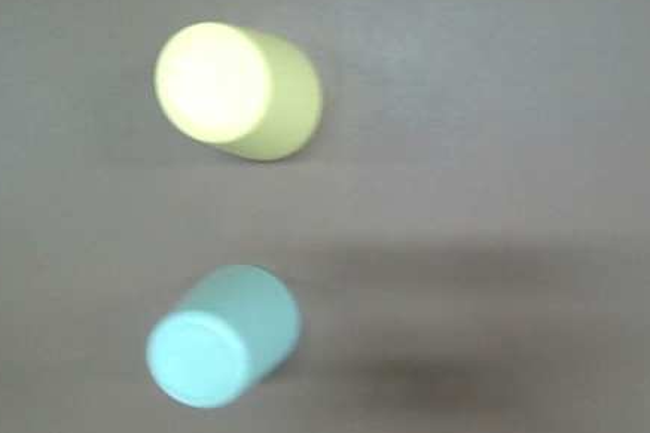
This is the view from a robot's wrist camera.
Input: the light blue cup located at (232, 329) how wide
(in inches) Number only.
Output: 2.5
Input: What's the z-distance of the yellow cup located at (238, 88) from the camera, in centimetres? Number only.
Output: 27.7
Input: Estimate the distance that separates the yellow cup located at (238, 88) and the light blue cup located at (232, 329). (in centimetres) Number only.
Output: 12.5
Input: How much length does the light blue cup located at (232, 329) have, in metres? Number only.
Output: 0.101
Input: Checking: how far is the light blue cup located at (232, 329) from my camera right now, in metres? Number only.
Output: 0.314
